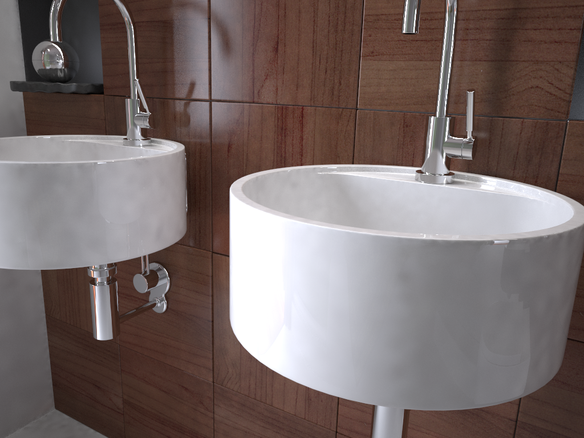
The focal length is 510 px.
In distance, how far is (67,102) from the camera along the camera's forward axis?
4.05ft

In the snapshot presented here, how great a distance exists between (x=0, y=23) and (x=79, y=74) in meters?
0.21

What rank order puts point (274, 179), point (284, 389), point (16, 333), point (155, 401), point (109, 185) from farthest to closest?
point (16, 333), point (155, 401), point (284, 389), point (109, 185), point (274, 179)

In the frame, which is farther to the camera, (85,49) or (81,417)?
(81,417)

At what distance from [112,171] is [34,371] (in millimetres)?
985

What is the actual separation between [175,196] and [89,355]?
0.74m

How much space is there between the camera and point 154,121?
1.03 m

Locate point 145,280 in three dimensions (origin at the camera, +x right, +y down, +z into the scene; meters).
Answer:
(-0.33, 0.14, 1.13)

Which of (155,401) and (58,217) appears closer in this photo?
(58,217)

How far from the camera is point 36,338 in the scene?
1466mm

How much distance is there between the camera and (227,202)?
1039 mm

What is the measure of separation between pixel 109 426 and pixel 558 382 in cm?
118

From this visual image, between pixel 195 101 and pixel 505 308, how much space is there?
76cm

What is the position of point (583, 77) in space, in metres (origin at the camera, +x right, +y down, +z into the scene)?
(0.45, -0.22, 0.78)

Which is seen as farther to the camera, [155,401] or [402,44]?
[155,401]

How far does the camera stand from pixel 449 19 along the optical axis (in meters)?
0.69

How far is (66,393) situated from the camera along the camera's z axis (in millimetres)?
1507

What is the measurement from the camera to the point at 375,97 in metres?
0.83

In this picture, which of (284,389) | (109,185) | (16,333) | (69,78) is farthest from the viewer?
(16,333)

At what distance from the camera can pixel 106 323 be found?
3.44 feet

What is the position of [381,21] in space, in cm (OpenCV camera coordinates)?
(14, -31, 80)

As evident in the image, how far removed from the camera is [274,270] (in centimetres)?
50

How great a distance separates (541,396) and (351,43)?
0.64 m
